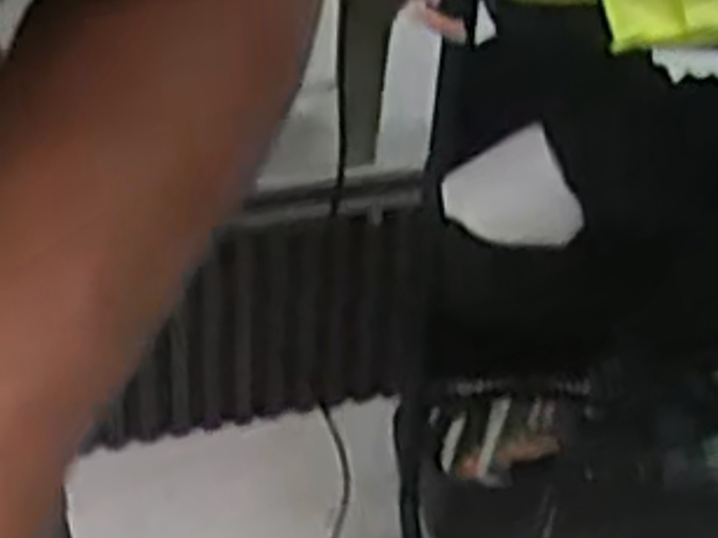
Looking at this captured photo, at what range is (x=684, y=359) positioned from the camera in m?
1.605

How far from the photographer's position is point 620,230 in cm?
167.6

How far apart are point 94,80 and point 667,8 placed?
2.334 ft

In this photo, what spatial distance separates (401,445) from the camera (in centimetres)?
152.6

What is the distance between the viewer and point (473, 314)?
5.990 feet

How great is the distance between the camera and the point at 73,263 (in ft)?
1.148

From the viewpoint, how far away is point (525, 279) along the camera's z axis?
69.79 inches

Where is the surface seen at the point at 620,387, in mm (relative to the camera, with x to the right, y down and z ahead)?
(317, 143, 1637)

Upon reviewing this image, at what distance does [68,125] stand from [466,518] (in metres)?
1.116

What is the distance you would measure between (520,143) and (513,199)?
0.049 meters

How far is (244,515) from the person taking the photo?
1514 mm

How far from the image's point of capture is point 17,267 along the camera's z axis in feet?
1.156

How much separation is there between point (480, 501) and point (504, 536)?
0.060 m

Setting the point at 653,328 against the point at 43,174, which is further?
the point at 653,328

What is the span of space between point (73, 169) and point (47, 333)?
54mm

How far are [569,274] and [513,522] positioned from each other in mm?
434

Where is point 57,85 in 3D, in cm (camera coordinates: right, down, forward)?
(-8.6, -5.2, 40.3)

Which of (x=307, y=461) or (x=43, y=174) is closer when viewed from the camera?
(x=43, y=174)

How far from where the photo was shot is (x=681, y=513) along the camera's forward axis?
1549 millimetres

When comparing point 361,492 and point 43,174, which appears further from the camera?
point 361,492

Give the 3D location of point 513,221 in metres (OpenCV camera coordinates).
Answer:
(0.136, -0.042, 1.198)
